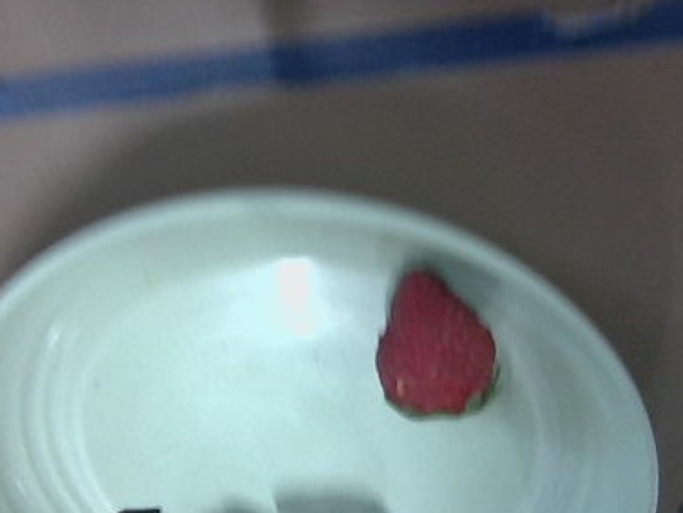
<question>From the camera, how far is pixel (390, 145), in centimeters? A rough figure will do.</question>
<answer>approximately 20 centimeters</answer>
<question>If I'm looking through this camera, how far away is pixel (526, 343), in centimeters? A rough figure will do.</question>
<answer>approximately 21 centimeters</answer>
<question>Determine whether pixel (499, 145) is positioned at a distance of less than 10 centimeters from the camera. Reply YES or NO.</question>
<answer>NO</answer>
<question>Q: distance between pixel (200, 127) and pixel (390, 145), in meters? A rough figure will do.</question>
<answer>approximately 0.04 meters</answer>
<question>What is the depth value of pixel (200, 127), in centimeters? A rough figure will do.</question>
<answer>approximately 20 centimeters</answer>
